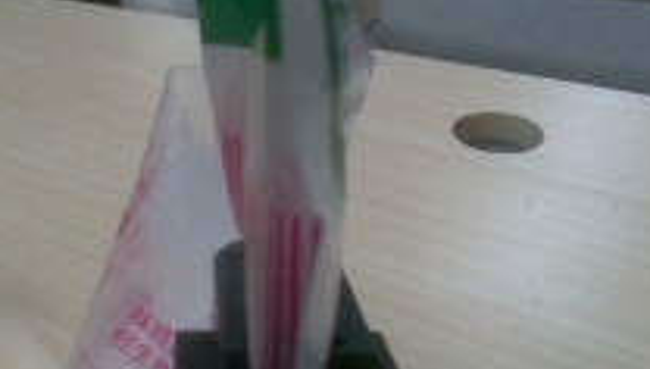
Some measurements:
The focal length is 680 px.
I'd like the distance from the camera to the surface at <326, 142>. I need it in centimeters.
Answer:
7.0cm
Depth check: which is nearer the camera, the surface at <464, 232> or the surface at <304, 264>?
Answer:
The surface at <304, 264>
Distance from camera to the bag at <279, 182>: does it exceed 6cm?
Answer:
Yep
